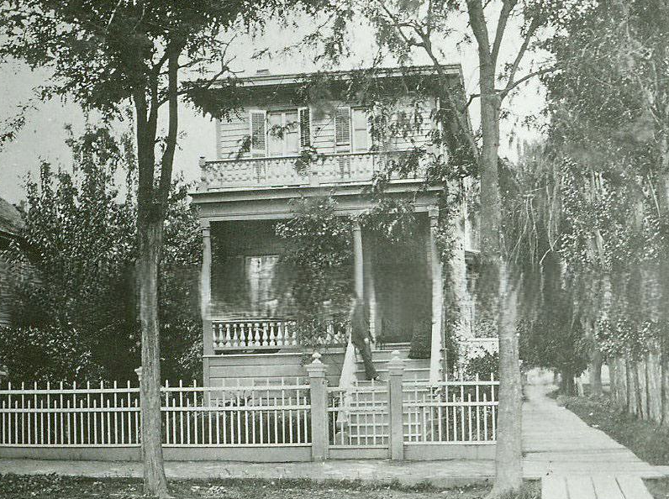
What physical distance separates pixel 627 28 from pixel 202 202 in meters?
6.94

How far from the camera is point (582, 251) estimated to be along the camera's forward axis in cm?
1447

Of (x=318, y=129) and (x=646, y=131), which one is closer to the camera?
(x=646, y=131)

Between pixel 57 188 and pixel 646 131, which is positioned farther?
pixel 57 188

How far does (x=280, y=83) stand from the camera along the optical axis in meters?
8.91

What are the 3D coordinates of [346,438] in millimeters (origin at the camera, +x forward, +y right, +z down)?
(11711, 170, 2652)

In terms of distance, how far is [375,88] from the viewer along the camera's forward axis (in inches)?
344

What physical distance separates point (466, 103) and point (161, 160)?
3191 millimetres

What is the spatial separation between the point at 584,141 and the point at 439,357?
4904 mm

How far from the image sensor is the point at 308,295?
13.2m

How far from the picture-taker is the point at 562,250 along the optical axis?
14.7 metres

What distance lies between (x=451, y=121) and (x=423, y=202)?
1.34m

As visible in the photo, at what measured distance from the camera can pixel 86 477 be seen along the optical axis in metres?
9.50

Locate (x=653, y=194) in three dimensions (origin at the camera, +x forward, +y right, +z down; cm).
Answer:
(1098, 415, -72)

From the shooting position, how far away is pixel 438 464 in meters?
10.2

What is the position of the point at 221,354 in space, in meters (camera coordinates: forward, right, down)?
(14.55, -1.96, 1.83)

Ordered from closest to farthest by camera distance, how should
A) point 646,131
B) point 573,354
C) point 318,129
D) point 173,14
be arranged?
point 173,14, point 646,131, point 318,129, point 573,354

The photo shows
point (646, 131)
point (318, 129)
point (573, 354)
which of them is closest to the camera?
point (646, 131)

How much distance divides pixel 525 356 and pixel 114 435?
1388 centimetres

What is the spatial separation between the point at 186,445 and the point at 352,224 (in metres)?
3.67

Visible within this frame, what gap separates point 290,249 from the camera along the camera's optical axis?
42.0ft

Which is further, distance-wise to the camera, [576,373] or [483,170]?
[576,373]

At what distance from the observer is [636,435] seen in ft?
44.6
